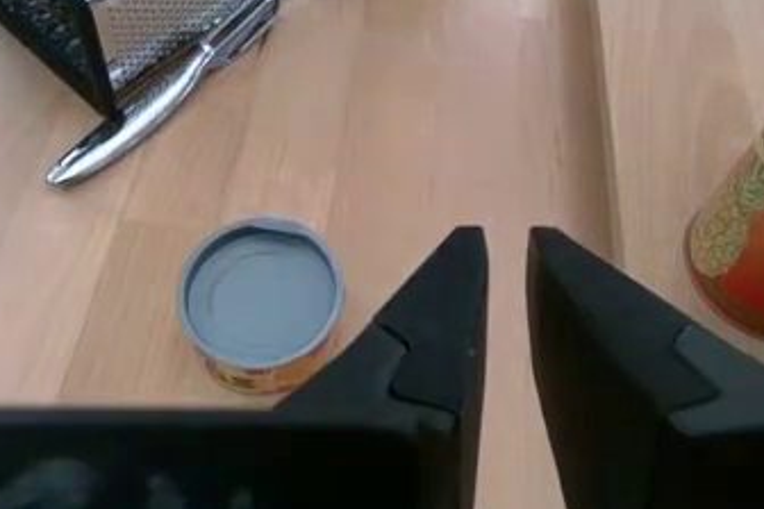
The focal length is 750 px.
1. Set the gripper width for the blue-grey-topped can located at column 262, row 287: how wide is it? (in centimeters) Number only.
6.3
